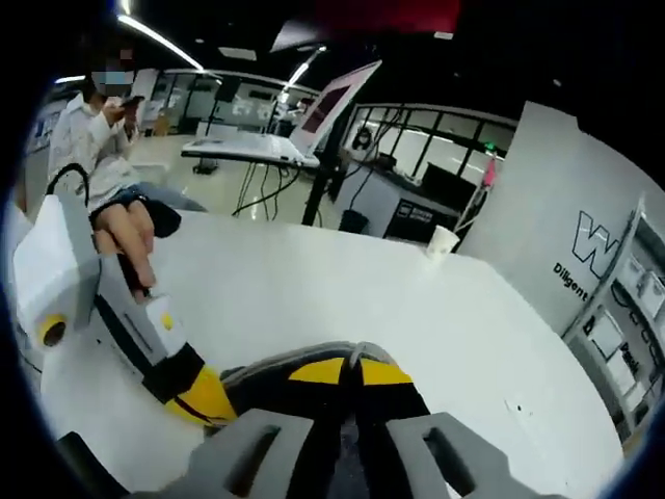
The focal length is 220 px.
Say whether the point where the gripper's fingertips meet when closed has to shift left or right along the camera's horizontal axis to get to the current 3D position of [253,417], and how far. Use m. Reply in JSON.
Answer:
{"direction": "left", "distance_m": 0.042}

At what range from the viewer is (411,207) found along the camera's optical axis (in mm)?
2035

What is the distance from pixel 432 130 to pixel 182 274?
4747 mm

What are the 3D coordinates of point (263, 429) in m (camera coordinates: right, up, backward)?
(-0.026, -0.053, -0.050)

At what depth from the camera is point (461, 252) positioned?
7.854ft

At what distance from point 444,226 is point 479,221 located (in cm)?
44.7

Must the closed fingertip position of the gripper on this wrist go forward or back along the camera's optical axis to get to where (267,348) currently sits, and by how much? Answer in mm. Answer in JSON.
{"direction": "forward", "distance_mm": 64}

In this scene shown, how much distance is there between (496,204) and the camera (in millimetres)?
2018

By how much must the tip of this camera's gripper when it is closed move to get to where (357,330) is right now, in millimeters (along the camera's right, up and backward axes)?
(3, -31, -131)

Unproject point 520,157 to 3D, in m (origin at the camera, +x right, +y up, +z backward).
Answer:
(1.954, 1.151, -1.692)

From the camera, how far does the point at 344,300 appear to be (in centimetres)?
29.8

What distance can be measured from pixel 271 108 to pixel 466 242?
5.675 meters

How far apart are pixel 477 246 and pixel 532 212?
802 millimetres

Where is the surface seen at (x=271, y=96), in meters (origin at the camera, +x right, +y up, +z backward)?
(-2.026, 4.420, -4.464)

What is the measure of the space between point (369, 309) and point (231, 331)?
7.25 inches

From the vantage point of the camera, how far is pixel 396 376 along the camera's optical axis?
88mm

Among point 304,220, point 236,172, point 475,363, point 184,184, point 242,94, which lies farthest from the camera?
point 242,94

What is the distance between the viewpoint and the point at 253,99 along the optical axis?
4.323m

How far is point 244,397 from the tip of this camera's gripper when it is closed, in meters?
0.101

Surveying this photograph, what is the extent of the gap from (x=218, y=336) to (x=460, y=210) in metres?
2.829

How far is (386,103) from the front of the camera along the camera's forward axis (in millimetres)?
4663

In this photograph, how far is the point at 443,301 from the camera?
39.3cm

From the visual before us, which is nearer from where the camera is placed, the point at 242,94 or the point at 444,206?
the point at 444,206

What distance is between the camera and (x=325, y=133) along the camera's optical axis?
36.1 centimetres

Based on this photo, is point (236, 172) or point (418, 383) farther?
point (236, 172)

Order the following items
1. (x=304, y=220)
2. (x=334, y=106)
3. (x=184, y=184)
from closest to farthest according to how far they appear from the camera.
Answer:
1. (x=334, y=106)
2. (x=304, y=220)
3. (x=184, y=184)
